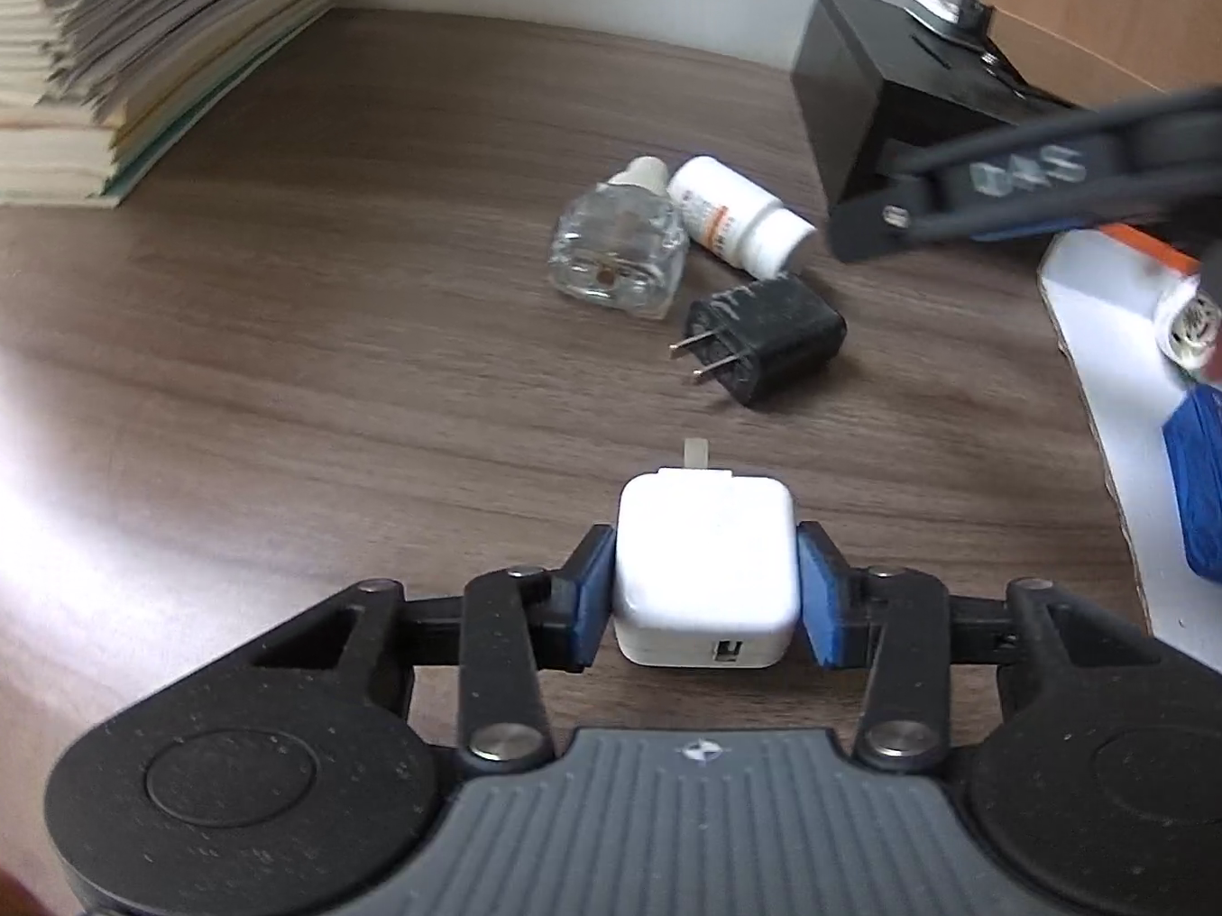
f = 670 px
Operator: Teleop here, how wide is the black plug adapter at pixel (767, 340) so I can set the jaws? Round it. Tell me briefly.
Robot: Roughly 5 centimetres.
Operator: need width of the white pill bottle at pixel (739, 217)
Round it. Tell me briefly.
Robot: Just about 3 centimetres.
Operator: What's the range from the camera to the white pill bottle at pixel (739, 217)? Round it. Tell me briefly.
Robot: That's 25 centimetres.
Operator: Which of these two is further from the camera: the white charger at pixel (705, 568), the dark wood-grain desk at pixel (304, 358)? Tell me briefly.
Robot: The dark wood-grain desk is further away.
